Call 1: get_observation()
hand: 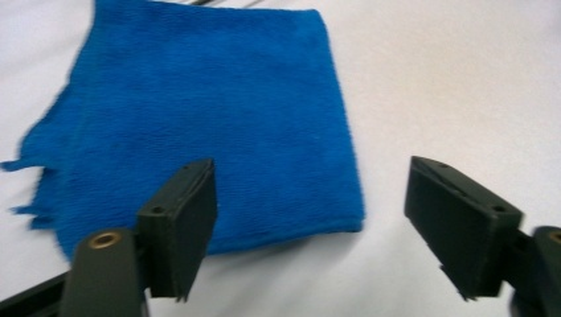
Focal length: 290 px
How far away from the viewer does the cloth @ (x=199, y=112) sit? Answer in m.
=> roughly 0.160 metres
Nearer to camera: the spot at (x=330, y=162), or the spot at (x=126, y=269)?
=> the spot at (x=126, y=269)
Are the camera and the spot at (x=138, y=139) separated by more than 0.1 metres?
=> yes
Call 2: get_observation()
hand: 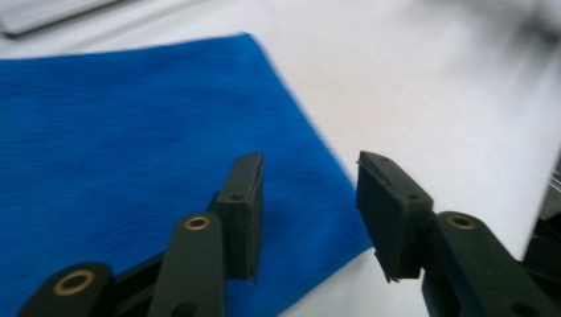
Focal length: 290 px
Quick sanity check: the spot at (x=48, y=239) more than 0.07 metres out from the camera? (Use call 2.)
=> yes
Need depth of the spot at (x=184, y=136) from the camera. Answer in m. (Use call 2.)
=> roughly 0.160 metres
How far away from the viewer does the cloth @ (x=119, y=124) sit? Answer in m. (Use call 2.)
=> roughly 0.154 metres
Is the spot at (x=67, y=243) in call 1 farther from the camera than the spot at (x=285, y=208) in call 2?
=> no
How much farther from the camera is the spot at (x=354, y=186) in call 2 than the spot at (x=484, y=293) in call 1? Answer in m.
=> 0.093 metres
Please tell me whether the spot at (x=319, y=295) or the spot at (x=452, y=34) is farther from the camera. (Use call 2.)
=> the spot at (x=452, y=34)
